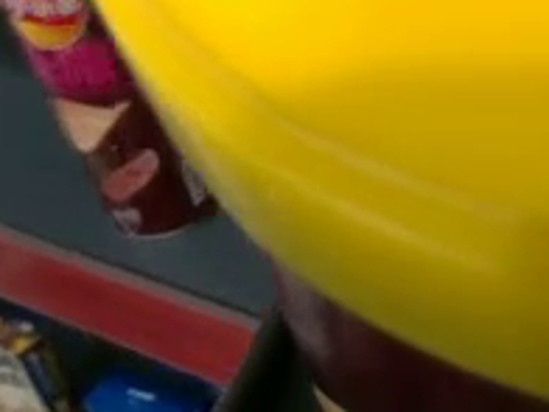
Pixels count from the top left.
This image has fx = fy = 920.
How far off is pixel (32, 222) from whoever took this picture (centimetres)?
Estimated at 61.6 centimetres.
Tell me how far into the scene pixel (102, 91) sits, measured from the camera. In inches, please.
Close to 20.3 inches.
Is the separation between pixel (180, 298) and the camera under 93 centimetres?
yes
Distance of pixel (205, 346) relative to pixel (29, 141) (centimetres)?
They're about 22.0 centimetres apart.
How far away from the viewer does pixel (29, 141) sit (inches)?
That's 26.8 inches.
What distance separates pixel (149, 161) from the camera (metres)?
The depth is 0.555 metres.
